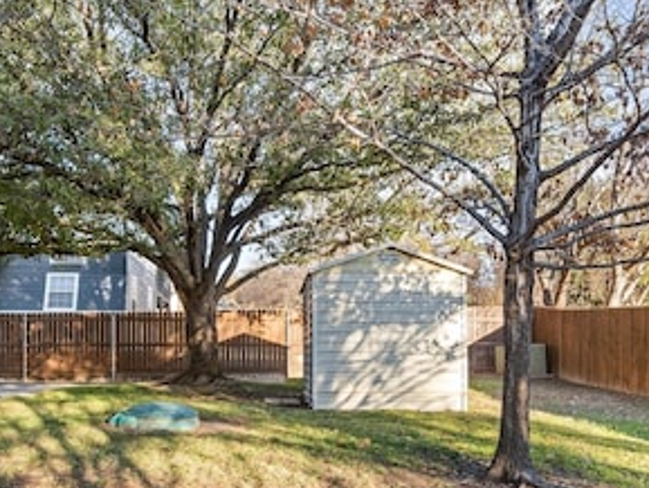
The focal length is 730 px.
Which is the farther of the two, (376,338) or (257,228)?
(257,228)

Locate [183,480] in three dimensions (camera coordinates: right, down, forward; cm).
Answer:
(-111, 185, 549)

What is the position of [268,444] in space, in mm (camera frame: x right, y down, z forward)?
(-536, 1910, 6740)

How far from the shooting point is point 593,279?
25.6 metres

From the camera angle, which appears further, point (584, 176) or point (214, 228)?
point (214, 228)

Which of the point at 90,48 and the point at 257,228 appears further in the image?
the point at 257,228

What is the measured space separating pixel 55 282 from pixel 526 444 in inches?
650

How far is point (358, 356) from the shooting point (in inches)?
439

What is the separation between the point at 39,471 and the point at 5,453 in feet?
2.29

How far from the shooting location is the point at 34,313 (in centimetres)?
1796

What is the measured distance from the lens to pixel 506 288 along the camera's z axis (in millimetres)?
6098

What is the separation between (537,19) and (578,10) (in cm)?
35

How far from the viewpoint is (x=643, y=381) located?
561 inches

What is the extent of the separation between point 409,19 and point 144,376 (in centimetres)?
1370

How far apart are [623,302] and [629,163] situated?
57.6 feet

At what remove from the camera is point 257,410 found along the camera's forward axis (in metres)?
9.60

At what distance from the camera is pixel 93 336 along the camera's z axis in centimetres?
1783

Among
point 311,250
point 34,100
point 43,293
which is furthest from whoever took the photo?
point 43,293

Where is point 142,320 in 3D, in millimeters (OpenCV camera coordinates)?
(-4527, 1933, 17919)

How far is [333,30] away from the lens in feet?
18.3

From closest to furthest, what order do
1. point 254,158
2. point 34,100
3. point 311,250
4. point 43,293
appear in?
point 34,100 < point 254,158 < point 311,250 < point 43,293

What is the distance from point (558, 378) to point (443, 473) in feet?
44.3

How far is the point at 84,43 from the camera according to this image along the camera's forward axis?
360 inches
